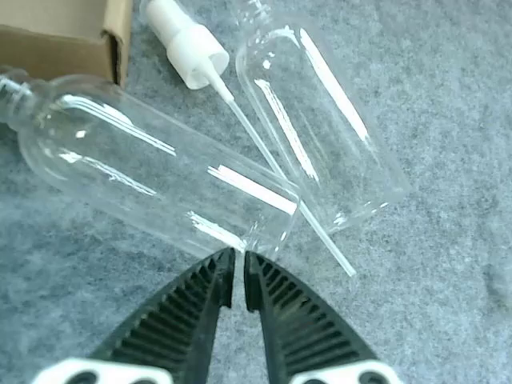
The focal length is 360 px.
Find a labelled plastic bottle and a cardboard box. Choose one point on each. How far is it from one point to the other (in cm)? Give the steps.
Labelled plastic bottle: at (94, 142), depth ~ 14.2 cm
Cardboard box: at (52, 39), depth ~ 11.4 cm
Difference across the image ~ 2.9 cm
Depth difference = 14.2 - 11.4 = 2.8 cm
Straight-line distance = sqrt(difference across the image**2 + depth difference**2) = sqrt(2.9**2 + 2.8**2) = 4.0 cm
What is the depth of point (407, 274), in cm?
17.7
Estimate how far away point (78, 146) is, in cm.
14.0
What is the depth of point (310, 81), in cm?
18.6
